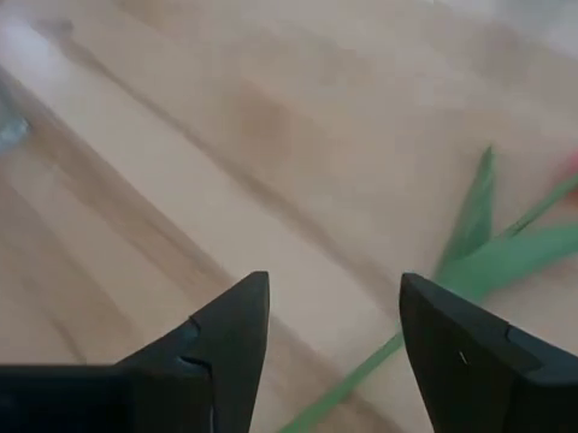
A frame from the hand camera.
Q1. What's the range from the camera to point column 469, row 47?
[A] 39.8 centimeters
[B] 24.6 centimeters
[C] 104.7 centimeters
[D] 64.6 centimeters
A1. B

Q2. Point column 69, row 37 is less than 10 centimeters from camera, true?
[A] No
[B] Yes
A2. A

Q3. Report the depth value at point column 298, row 233.
[A] 35.3 centimeters
[B] 19.3 centimeters
A3. B

